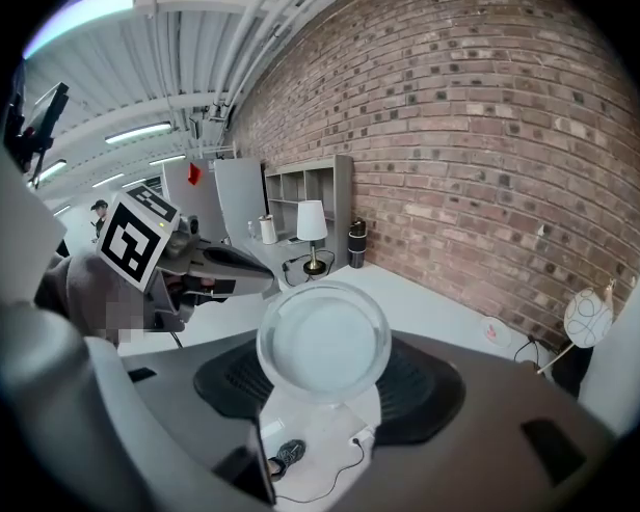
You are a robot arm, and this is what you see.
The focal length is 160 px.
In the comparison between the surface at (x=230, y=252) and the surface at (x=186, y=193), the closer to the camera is the surface at (x=230, y=252).
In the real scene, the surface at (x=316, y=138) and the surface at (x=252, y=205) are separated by 42.7 in, point to point.
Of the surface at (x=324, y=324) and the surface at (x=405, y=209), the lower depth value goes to the surface at (x=324, y=324).
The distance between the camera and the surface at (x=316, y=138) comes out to 35.0 in.
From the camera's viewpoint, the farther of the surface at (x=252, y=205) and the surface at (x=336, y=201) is the surface at (x=252, y=205).
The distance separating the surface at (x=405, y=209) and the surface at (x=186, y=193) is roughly 63.7 in.
